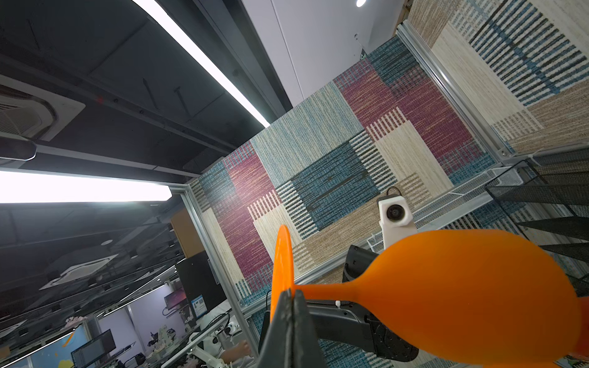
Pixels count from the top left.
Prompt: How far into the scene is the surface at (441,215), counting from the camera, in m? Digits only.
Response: 0.67

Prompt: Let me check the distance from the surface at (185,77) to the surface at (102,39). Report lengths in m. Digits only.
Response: 0.88

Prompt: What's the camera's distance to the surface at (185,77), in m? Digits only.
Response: 2.70

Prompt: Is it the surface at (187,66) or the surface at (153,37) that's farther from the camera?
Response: surface at (187,66)

